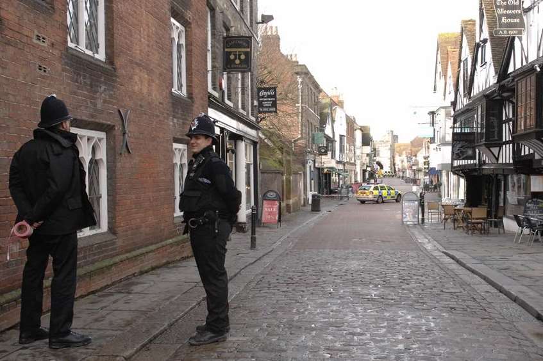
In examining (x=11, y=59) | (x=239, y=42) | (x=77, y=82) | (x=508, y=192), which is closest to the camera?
(x=11, y=59)

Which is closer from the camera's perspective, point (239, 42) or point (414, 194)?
point (239, 42)

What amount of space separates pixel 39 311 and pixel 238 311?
8.39 ft

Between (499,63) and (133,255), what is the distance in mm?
15898

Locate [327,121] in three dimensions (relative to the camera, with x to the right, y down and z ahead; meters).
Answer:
(5.64, -5.93, 55.41)

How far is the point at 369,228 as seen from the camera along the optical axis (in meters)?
20.9

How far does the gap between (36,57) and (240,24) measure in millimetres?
12960

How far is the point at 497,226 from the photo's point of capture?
20.6 meters

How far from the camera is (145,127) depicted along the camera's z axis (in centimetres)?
946

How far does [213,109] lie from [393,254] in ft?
19.4

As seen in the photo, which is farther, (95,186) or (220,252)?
(95,186)

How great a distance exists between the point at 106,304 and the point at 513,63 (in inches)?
606

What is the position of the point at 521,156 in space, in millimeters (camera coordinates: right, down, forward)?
(7623, -733, 16891)

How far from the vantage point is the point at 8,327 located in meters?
5.64

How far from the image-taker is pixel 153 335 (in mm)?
5602

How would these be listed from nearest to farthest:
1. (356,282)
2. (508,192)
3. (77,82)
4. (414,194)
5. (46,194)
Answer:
(46,194)
(77,82)
(356,282)
(508,192)
(414,194)

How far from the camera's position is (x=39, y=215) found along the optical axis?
4852mm

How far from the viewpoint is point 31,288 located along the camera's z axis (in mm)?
5059

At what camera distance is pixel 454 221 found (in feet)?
66.5

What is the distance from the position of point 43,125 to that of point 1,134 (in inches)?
37.3

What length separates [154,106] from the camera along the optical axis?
9828mm

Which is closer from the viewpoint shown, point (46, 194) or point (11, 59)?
point (46, 194)

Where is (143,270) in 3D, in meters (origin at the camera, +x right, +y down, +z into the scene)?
(-2.14, 1.50, 9.23)
